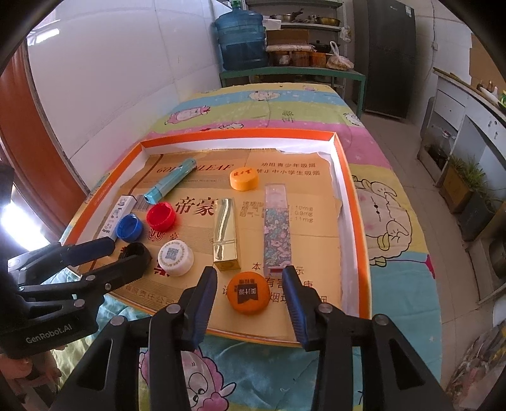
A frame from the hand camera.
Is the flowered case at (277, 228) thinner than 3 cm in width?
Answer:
Yes
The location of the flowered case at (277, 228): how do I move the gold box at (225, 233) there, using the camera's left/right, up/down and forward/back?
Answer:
Right: 4 cm, up: 0 cm, back: 0 cm
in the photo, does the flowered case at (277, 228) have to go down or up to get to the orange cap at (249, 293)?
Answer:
Down
